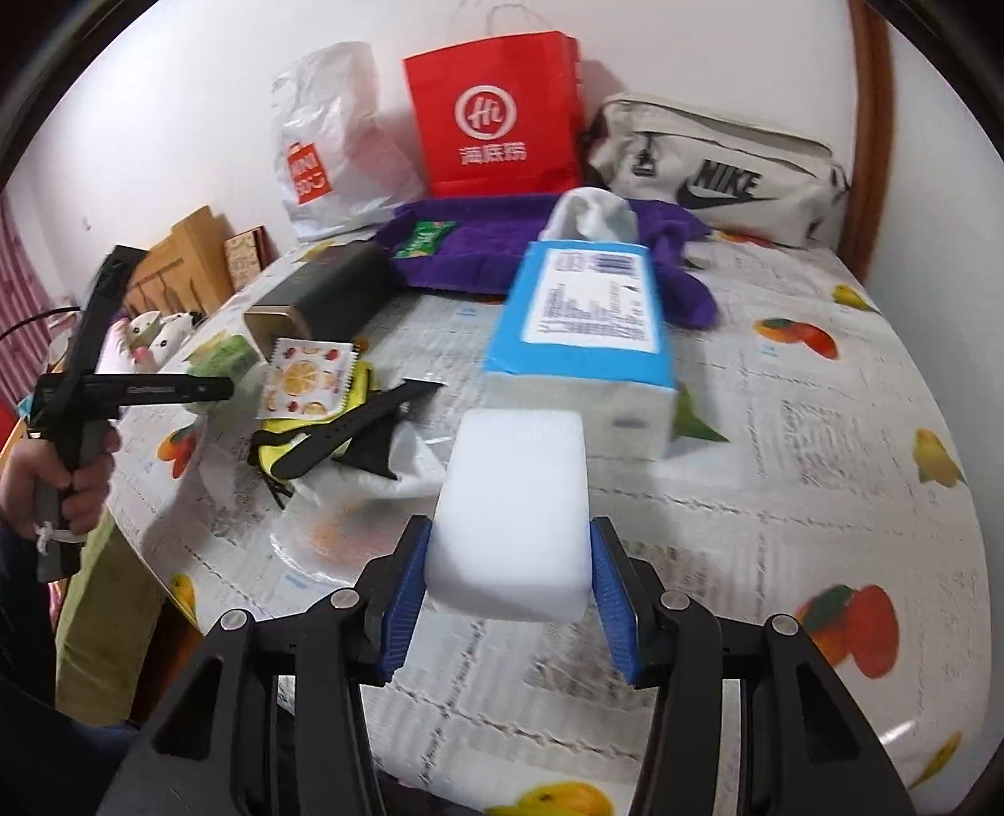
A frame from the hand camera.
**Question:** Which statement about distance from the camera is true: the white foam block located at (507,553) is nearer or the small green packet located at (430,233) is nearer?
**Answer:** the white foam block is nearer

**Question:** Moving straight from the camera at a steady speed, which of the white foam block located at (507,553) or the small green packet located at (430,233) would be reached later?
**Answer:** the small green packet

